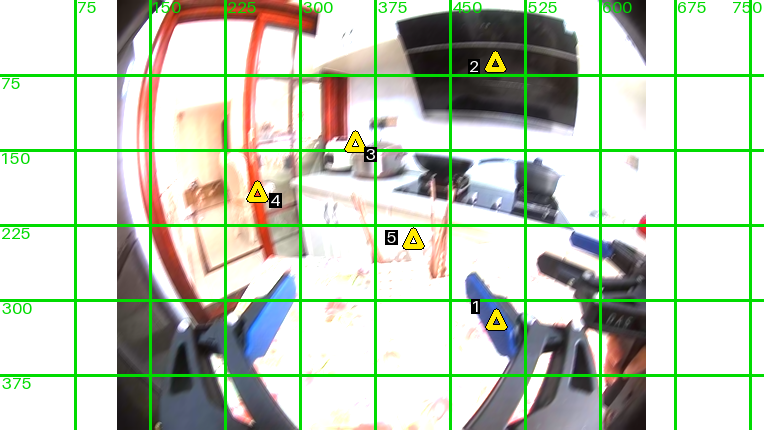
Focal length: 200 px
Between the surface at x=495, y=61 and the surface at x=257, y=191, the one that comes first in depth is the surface at x=495, y=61.
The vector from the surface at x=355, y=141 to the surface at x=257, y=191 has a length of 77 centimeters.
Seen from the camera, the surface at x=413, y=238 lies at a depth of 38 centimeters.
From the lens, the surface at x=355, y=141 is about 136 centimeters away.
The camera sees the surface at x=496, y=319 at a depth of 7 centimeters.
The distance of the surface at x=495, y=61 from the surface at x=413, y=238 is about 94 centimeters.
